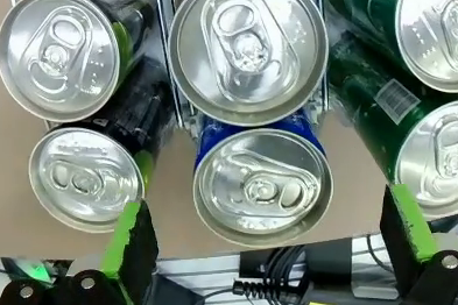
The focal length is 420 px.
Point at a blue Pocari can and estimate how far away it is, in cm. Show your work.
Pixel: (262, 179)
Opposite edges: (194, 184), (331, 175)
Size in the image = sqrt((331 - 194)^2 + (184 - 175)^2) = 137 px
True size: about 5.1 cm
Depth = focal length * true size / size in the image = 420 * 5.1 / 137 = 15.6 cm
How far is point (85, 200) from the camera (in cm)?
16.9
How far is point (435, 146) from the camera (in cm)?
14.8
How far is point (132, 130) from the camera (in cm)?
17.9
